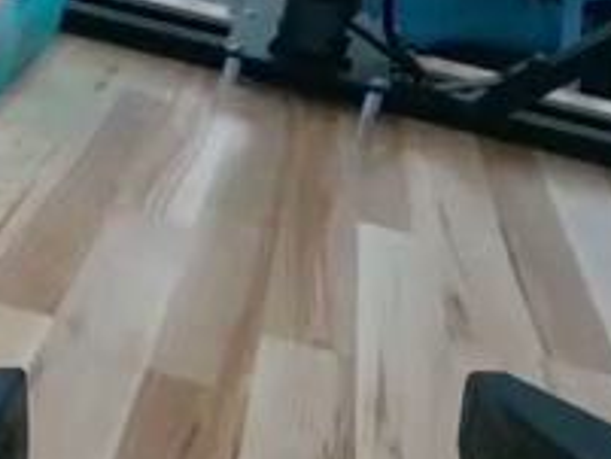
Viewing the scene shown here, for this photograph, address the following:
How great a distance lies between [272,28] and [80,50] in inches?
5.85

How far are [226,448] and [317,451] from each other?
1.43 inches

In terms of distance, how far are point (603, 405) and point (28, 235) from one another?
0.907ft

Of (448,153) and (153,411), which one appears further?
(448,153)

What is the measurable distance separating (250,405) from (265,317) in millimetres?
68

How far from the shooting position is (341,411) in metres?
0.40

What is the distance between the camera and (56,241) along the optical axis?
46.4 cm

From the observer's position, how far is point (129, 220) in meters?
0.50

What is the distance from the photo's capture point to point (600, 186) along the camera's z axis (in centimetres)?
72.4

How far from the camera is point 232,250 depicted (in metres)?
0.50

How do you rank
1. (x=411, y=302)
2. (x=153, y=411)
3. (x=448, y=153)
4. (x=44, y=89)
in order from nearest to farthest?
(x=153, y=411) → (x=411, y=302) → (x=44, y=89) → (x=448, y=153)

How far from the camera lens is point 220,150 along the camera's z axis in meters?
0.61

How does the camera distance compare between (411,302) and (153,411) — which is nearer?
(153,411)

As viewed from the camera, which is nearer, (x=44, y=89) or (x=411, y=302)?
(x=411, y=302)

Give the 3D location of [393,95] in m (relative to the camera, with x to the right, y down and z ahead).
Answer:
(0.062, -0.099, 0.748)

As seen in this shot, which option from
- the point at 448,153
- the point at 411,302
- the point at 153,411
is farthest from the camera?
the point at 448,153

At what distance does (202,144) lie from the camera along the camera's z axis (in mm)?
612

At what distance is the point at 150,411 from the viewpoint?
372 millimetres

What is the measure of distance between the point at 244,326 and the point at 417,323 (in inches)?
3.57

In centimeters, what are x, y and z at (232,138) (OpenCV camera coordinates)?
(-4.9, -5.8, 63.5)

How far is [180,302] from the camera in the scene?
444 millimetres

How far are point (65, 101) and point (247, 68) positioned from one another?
170mm

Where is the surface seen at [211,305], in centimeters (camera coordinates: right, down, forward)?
(-4.4, 3.5, 45.1)
